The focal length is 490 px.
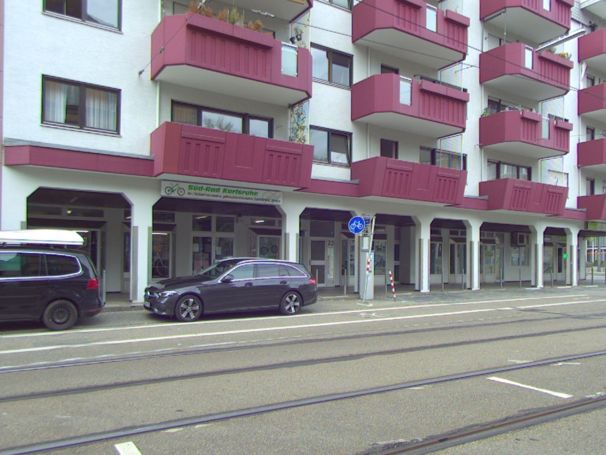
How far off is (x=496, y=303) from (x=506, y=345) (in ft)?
24.8

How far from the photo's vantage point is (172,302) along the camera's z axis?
37.2ft

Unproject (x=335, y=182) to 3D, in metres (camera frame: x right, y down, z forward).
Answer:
(1.12, -1.49, 16.98)

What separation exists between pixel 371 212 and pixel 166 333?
30.8ft

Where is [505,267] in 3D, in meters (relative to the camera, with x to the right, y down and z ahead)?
(12.29, 2.31, 29.55)

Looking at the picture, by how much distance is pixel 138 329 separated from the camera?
376 inches

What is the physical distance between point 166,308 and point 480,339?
693 centimetres

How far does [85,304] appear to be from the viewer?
10508mm

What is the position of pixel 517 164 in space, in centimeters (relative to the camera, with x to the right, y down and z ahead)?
(1069, -300, 2443)

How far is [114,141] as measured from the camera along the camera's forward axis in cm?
1342

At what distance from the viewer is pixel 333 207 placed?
58.8 feet

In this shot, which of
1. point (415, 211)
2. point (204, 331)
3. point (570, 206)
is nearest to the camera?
point (204, 331)

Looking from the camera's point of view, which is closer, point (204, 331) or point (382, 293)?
point (204, 331)

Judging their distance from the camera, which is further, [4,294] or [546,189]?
[546,189]

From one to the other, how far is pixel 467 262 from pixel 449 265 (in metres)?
4.96

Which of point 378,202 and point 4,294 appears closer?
point 4,294

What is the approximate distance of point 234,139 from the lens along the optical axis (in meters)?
13.9

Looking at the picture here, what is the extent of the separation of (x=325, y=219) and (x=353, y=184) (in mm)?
5213

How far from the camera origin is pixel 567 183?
26.2m

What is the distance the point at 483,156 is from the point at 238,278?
14752 mm

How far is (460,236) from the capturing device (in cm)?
2696

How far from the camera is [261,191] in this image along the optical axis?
1575 centimetres

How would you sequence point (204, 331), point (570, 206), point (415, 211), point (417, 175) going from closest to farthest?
point (204, 331)
point (417, 175)
point (415, 211)
point (570, 206)
